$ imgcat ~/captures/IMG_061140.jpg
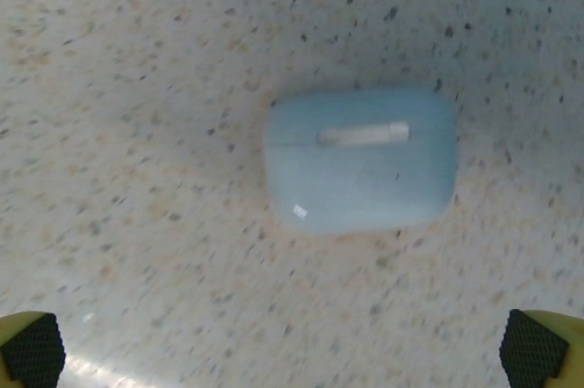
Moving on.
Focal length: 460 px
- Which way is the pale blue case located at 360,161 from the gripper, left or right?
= right
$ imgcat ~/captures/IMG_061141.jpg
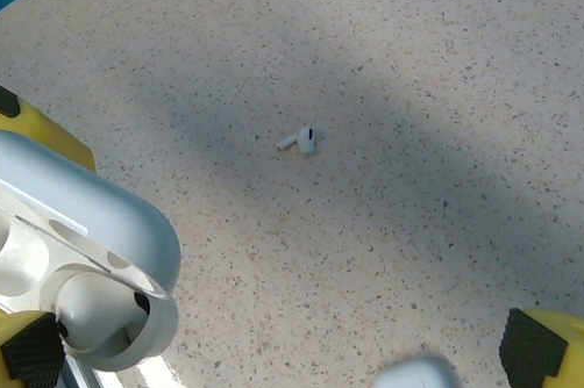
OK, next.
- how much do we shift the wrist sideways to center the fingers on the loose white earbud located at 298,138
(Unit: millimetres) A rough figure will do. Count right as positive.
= 16
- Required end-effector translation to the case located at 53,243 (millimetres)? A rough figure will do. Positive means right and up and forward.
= (-53, 9, 18)
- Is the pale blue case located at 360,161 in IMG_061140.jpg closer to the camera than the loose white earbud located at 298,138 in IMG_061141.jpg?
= yes
